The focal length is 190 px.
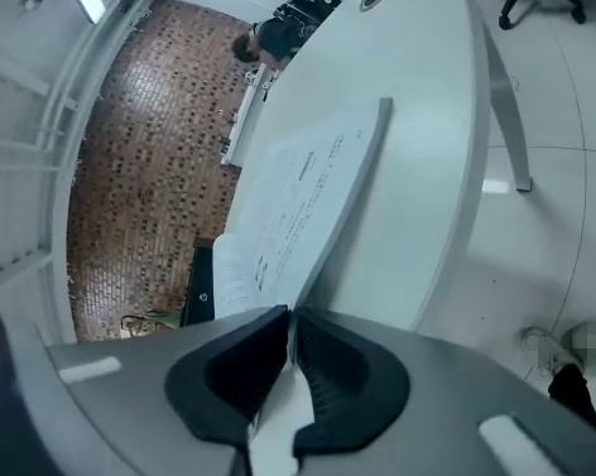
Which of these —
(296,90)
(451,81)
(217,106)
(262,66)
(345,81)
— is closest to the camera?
(451,81)

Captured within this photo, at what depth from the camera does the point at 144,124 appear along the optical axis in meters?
1.418

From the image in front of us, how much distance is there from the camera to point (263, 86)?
1387 mm

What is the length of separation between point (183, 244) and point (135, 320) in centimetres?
100.9

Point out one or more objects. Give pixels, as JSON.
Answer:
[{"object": "table", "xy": [422, 125]}, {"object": "book", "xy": [296, 195]}]

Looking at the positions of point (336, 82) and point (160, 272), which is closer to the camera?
point (336, 82)

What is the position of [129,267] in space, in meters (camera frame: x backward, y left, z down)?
(-1.761, 1.921, 0.385)

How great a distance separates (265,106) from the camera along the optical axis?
47.4cm

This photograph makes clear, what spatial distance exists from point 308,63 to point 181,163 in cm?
199.1

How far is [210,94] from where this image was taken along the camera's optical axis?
1.591 metres

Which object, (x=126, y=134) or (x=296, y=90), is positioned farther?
(x=126, y=134)

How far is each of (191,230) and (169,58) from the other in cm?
196.1

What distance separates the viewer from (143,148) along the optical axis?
1.493 metres

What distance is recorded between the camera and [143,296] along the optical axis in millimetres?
1912

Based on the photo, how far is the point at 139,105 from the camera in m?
1.325

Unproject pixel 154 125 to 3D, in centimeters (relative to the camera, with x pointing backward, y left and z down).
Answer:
(-146.9, 149.1, -112.3)

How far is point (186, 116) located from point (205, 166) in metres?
0.577

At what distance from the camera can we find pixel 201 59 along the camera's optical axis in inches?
55.53
